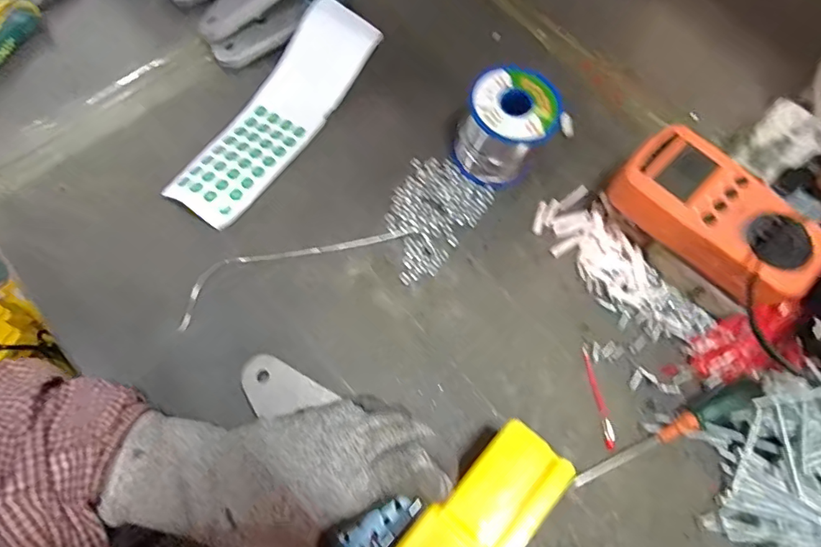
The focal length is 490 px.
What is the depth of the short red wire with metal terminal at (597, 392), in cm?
34.0
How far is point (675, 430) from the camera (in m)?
0.312
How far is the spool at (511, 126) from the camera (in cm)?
37.8
